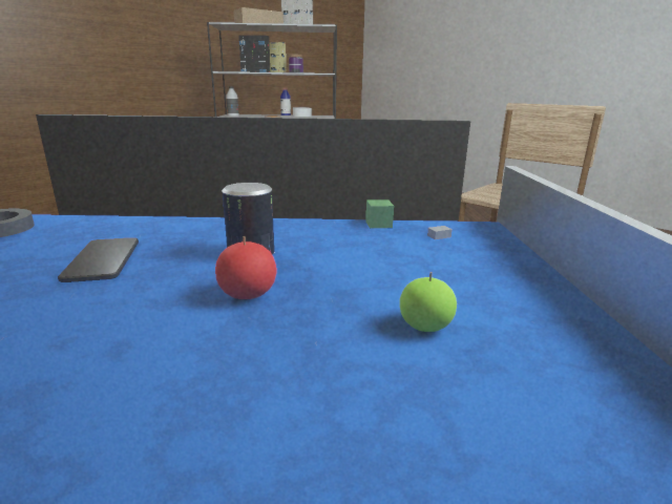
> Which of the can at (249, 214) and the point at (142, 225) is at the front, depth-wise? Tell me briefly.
the can at (249, 214)
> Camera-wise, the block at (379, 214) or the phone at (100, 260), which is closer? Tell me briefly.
Pretty sure it's the phone.
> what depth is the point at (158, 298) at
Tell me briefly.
Looks like 53.5 centimetres.
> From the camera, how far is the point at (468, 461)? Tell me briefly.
Somewhere near 30.7 centimetres.
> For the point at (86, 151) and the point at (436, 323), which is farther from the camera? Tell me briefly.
The point at (86, 151) is deeper.
